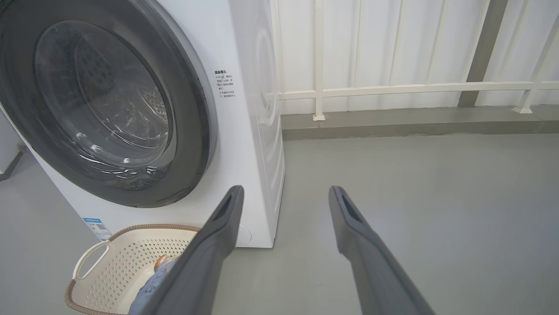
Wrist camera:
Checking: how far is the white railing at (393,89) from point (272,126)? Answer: 84.1 centimetres.
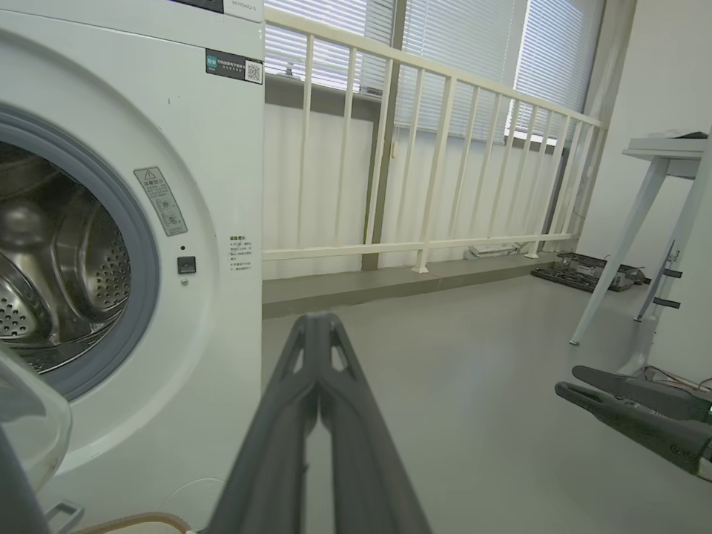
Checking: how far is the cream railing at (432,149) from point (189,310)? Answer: 153.2 centimetres.
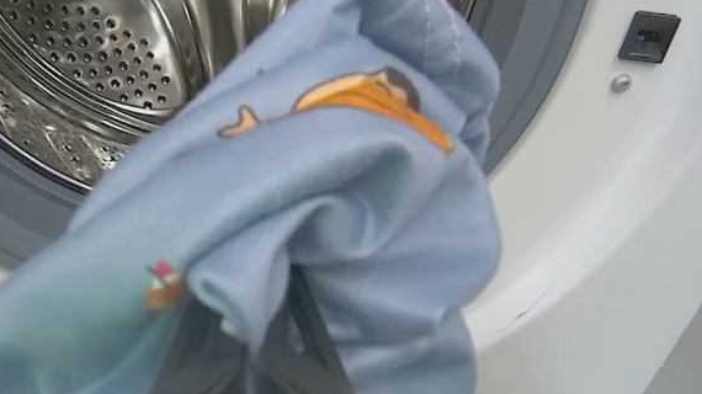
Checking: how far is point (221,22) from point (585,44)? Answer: 35.9 centimetres.
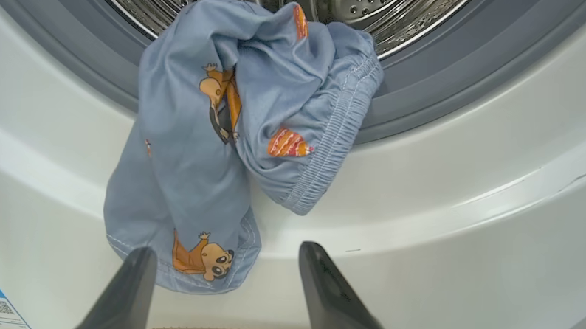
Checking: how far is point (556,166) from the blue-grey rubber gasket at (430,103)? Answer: 8.8 centimetres.
